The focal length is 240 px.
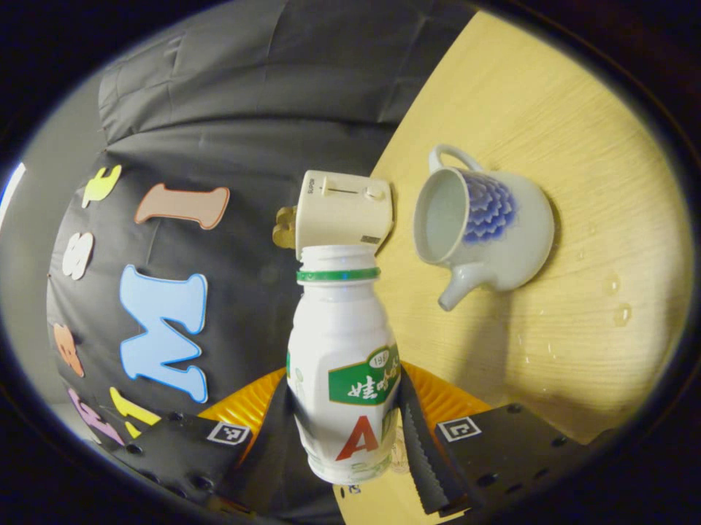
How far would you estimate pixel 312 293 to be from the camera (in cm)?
10.2

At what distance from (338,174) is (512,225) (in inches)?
14.92

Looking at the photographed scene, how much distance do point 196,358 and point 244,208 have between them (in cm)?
47.5

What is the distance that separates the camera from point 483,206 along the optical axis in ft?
0.329

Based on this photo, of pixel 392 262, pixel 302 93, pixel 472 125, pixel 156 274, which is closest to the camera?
pixel 472 125

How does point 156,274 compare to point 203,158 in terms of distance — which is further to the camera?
point 203,158

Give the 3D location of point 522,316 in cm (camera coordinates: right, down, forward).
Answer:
(11.7, 4.0, 12.4)

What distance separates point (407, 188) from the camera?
0.380 metres

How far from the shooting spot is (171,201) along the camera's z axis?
549 mm

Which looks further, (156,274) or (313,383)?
(156,274)

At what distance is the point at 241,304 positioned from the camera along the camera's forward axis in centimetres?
51.8

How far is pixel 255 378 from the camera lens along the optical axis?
474 mm

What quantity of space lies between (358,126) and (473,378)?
33.12 inches

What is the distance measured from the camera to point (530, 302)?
120 millimetres

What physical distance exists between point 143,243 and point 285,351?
0.542 m

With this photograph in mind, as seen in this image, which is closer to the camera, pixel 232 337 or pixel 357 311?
pixel 357 311

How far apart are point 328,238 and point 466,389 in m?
0.350

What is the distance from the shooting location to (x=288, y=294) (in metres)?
0.560

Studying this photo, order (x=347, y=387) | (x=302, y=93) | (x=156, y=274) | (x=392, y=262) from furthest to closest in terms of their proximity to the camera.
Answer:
(x=302, y=93) > (x=156, y=274) > (x=392, y=262) > (x=347, y=387)

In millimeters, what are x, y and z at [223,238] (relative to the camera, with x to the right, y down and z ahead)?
(-336, -73, 557)

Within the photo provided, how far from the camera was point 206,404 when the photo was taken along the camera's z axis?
0.413 metres

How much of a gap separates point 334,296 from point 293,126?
2.592 ft

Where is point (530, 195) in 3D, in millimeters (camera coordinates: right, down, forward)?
(105, -45, 102)
